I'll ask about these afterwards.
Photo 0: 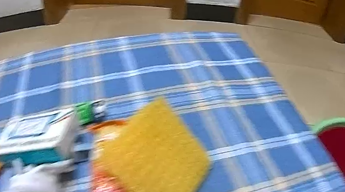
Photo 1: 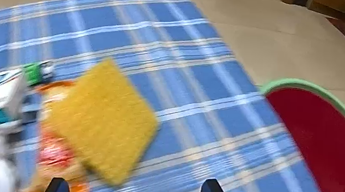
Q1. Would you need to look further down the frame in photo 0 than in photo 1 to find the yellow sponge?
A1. Yes

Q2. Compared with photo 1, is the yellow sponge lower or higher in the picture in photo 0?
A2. Lower

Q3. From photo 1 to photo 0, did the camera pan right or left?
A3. Left

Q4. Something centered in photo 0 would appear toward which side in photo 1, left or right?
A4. Left

